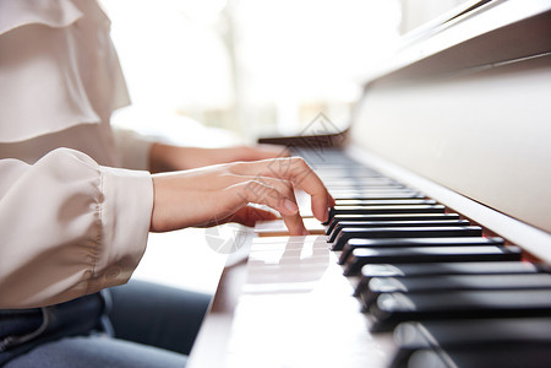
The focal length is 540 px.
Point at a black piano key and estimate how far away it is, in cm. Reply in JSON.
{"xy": [445, 270], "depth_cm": 26.0}
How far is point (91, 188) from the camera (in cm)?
30.0
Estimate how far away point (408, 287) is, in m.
0.242
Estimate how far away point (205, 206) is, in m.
0.324
